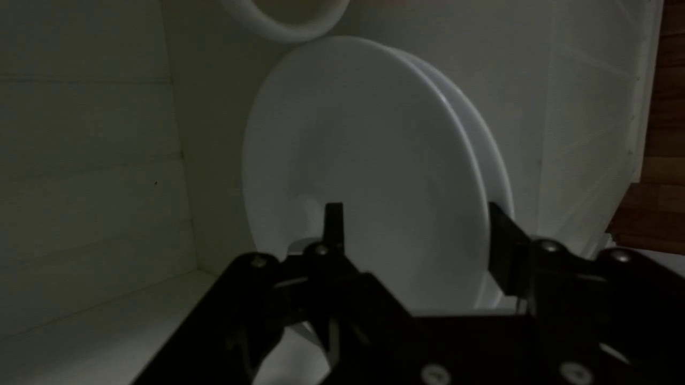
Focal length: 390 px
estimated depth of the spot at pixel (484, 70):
185 mm
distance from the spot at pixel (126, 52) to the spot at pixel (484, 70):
267 mm
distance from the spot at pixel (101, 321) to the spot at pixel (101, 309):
15 mm
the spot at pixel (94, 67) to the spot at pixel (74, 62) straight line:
13 mm
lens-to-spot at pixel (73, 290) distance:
305 mm
